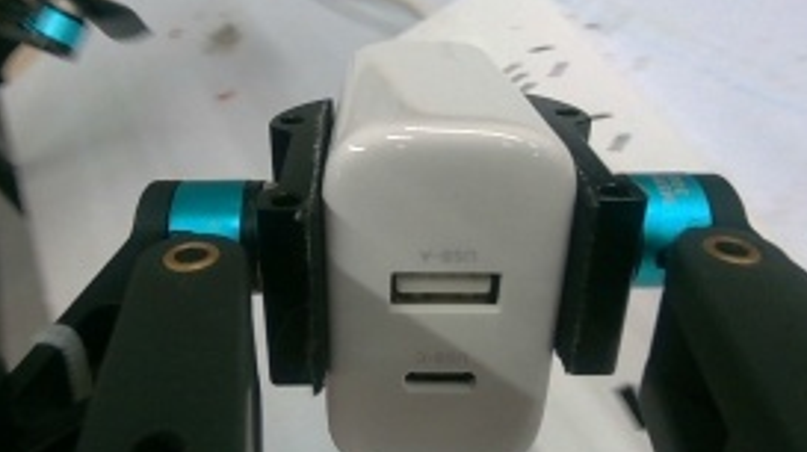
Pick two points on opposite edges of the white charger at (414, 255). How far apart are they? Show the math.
Real size ≈ 3.2 cm
Edges: (329, 255), (566, 255)
Apparent size = 566 − 329 = 237 px
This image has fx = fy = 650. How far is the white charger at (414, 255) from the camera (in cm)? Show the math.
Depth = focal length × real size ÷ apparent size = 650 × 3.2 ÷ 237 = 8.8 cm
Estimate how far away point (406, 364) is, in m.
0.091
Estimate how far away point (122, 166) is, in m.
0.389
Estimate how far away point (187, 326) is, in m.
0.064
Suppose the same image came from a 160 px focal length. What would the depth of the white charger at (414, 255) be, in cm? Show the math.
Depth = focal length × real size ÷ apparent size = 160 × 3.2 ÷ 237 = 2.2 cm
